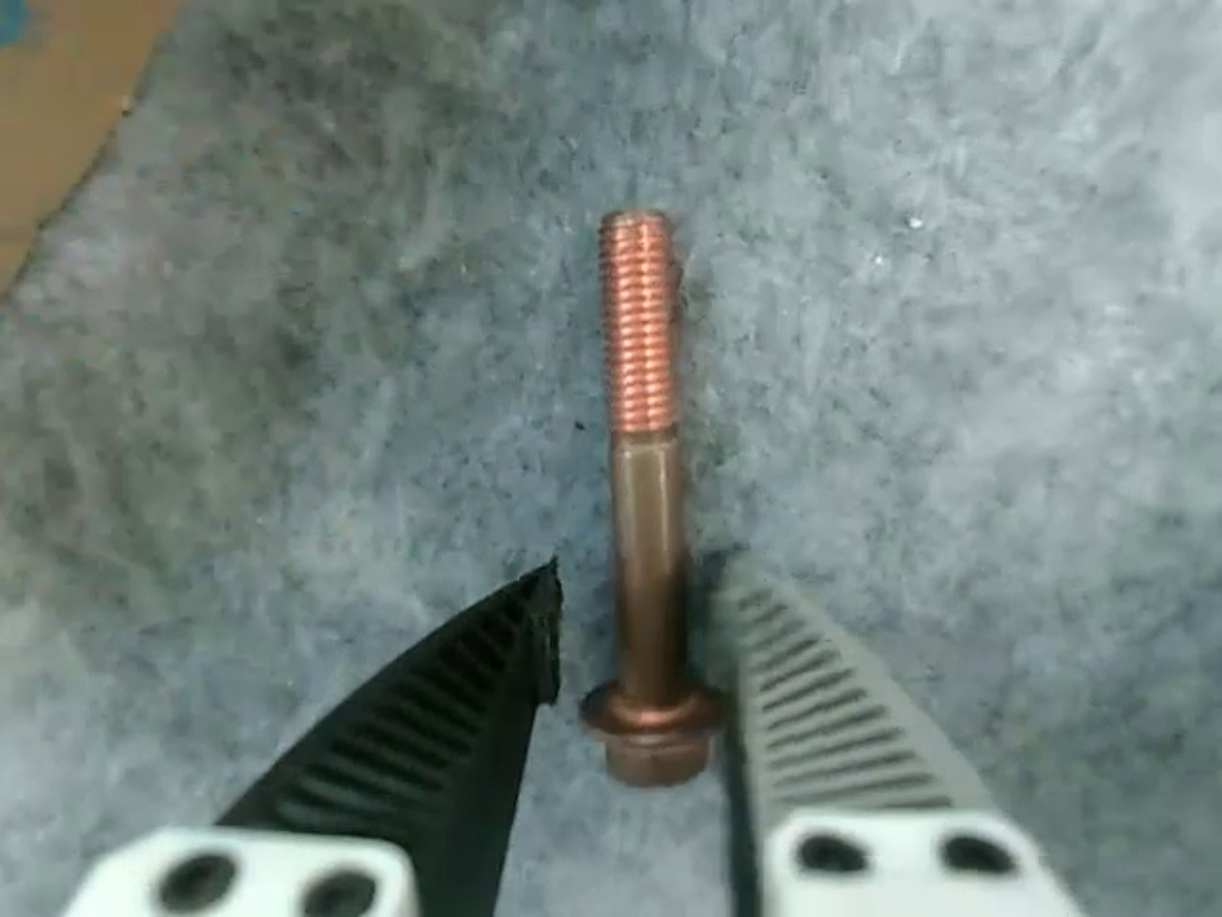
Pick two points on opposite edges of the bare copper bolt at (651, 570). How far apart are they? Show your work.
Actual size ≈ 7.5 cm
Edges: (651, 213), (651, 784)
Size in pixels = 784 - 213 = 571 px
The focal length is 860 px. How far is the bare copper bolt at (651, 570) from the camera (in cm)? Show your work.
Distance from the camera = focal length · actual size / size in pixels = 860 · 7.5 / 571 = 11.3 cm
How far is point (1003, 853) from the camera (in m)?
0.07
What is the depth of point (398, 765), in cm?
9.1
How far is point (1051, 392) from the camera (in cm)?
11.4
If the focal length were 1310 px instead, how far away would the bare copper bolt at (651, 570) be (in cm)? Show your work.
Distance from the camera = focal length · actual size / size in pixels = 1310 · 7.5 / 571 = 17.2 cm
